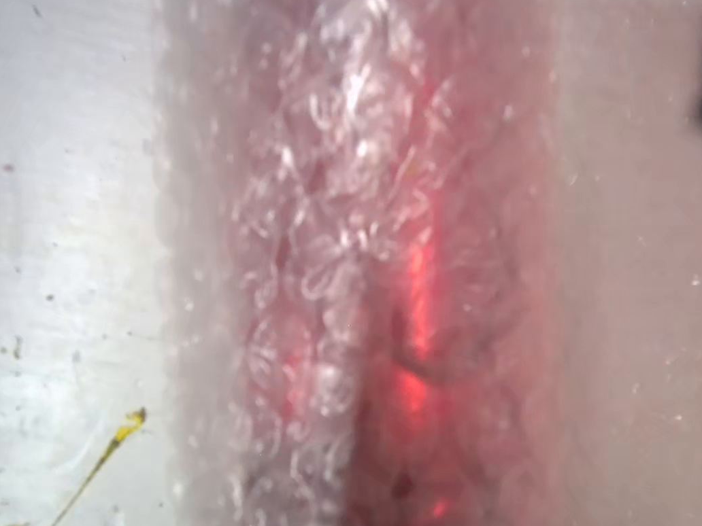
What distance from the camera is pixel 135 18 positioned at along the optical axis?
11.6cm

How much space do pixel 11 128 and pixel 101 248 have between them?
3.0cm

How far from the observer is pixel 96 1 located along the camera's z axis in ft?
0.376

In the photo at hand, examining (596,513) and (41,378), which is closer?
(41,378)

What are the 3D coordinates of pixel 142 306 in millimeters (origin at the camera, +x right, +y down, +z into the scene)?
(-47, 10, 110)

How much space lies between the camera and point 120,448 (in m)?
0.107

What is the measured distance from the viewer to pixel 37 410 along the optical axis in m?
0.105

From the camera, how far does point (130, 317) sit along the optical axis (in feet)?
0.359

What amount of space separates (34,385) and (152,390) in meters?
0.023

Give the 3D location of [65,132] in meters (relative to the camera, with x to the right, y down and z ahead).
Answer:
(-0.063, -0.027, 0.111)

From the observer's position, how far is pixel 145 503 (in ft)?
0.349

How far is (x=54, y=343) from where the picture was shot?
0.106 metres

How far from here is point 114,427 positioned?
0.350 feet

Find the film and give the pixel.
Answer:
[359,232]

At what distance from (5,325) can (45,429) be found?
0.023m
